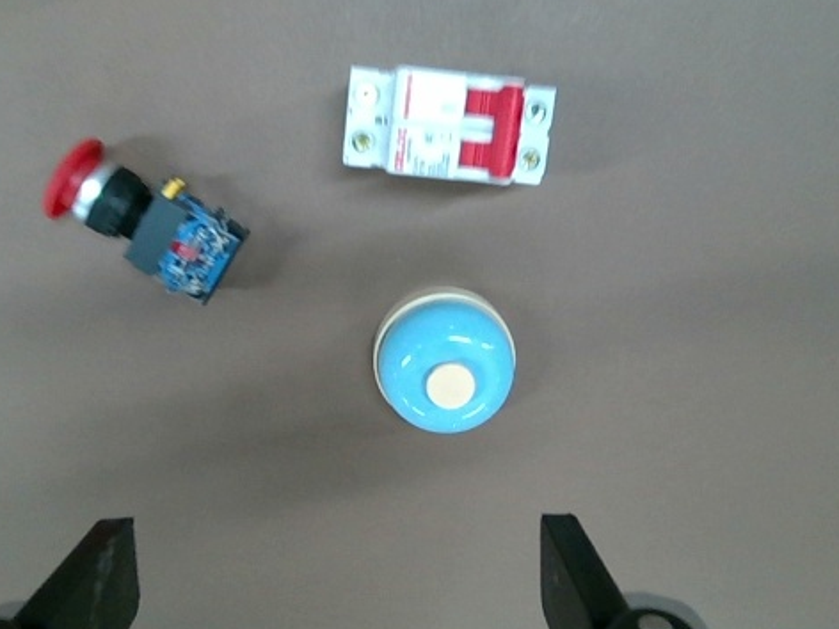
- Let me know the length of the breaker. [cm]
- 7.7 centimeters
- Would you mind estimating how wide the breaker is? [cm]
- 3.6 centimeters
